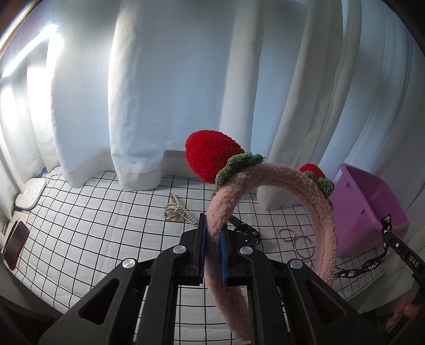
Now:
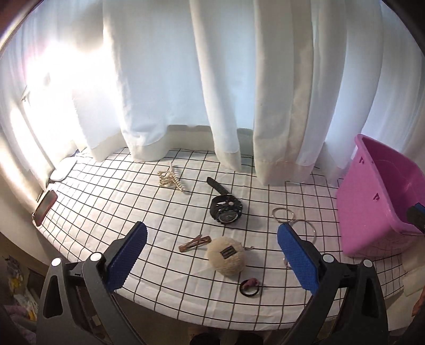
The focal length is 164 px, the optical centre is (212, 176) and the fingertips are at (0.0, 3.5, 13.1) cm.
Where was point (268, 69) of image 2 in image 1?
[296, 113]
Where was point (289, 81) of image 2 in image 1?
[307, 124]
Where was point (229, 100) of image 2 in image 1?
[251, 135]
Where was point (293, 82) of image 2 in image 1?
[309, 125]
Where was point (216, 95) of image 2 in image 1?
[245, 128]
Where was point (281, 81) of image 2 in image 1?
[301, 124]
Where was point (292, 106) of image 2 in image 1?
[303, 145]
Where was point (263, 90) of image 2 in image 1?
[287, 129]
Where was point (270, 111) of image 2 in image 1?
[285, 148]
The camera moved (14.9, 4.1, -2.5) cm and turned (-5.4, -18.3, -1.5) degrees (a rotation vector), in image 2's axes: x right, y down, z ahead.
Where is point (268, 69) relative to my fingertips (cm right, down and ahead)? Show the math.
In image 1: (296, 113)
Lens distortion: too large to triangulate
Depth ≈ 22.2 cm
Right of the camera ≈ 9.6 cm
Down from the camera ≈ -18.3 cm
From the fingertips = (right, down, depth) - fingertips = (9.6, -18.3, 22.2) - (0.0, 3.5, 13.1) = (9.6, -21.8, 9.1) cm
Would the fingertips close on that exact spot? no
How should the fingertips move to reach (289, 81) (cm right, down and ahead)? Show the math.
In image 1: (307, 124)
Lens distortion: too large to triangulate
Depth ≈ 23.0 cm
Right of the camera ≈ 13.7 cm
Down from the camera ≈ -16.9 cm
From the fingertips = (right, down, depth) - fingertips = (13.7, -16.9, 23.0) - (0.0, 3.5, 13.1) = (13.7, -20.4, 9.9) cm
Would the fingertips close on that exact spot? no
